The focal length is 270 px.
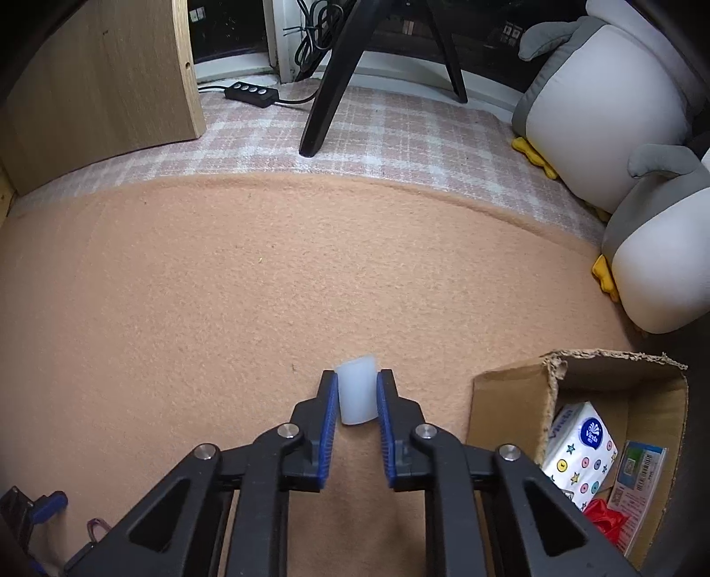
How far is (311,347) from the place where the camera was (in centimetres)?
13.5

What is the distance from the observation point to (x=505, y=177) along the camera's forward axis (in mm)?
184

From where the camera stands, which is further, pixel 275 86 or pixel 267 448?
pixel 275 86

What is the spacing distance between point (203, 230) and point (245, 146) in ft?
0.272

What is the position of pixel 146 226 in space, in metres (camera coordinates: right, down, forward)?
(-0.153, -0.060, 0.151)

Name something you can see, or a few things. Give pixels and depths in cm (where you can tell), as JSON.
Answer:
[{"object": "small white cup", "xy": [356, 392], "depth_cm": 11.9}, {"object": "tan blanket", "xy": [221, 289], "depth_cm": 14.1}, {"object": "tissue pack", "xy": [581, 448]}, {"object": "open cardboard box", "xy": [501, 399], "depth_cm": 9.9}]

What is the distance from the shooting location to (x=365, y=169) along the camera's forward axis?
17.3 centimetres

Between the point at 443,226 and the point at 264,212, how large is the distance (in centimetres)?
11.2

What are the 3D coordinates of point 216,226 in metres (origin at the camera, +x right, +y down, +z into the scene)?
(-0.089, -0.053, 0.152)

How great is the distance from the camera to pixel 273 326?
13.6 cm

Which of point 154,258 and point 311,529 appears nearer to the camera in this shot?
point 311,529

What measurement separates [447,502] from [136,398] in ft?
0.549

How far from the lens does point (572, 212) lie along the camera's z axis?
0.597ft

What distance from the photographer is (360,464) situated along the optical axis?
0.391 ft

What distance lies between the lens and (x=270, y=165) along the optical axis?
0.170 metres

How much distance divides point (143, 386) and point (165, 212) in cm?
12.0

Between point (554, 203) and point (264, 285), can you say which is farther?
point (554, 203)

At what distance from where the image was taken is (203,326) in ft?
0.439
